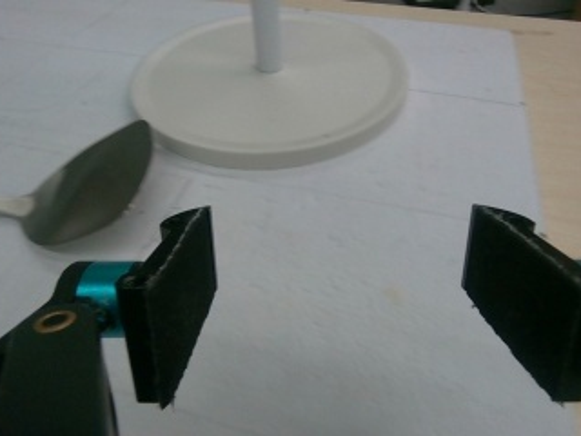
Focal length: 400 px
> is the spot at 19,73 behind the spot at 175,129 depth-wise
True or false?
True.
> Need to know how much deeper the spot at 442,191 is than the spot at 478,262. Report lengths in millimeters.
About 126 mm.
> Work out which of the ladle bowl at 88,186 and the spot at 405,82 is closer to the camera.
The ladle bowl at 88,186.
